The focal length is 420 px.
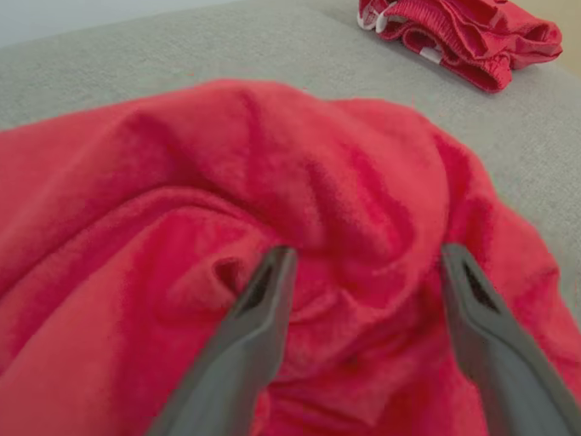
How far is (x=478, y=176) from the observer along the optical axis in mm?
128

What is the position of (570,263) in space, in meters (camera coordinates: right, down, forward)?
(0.151, 0.026, 0.210)

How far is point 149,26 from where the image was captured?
0.320 m

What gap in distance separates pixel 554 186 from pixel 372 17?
0.205m

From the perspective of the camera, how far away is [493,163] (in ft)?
0.832

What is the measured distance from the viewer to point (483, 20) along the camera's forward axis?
0.302 meters

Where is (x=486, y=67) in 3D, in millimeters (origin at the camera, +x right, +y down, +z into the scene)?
(149, -115, 298)

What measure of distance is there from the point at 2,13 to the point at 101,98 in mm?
282

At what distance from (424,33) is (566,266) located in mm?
211

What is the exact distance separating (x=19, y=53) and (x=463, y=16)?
0.992ft

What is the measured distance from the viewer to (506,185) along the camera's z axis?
0.241m

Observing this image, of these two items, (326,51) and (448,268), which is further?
(326,51)

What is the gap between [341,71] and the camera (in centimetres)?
29.8

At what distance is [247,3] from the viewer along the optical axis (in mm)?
376

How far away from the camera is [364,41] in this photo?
339mm

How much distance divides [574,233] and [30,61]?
0.344 metres

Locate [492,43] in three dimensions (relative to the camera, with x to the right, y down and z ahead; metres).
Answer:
(0.152, -0.132, 0.294)

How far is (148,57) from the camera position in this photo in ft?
0.936

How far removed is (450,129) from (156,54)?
202 mm
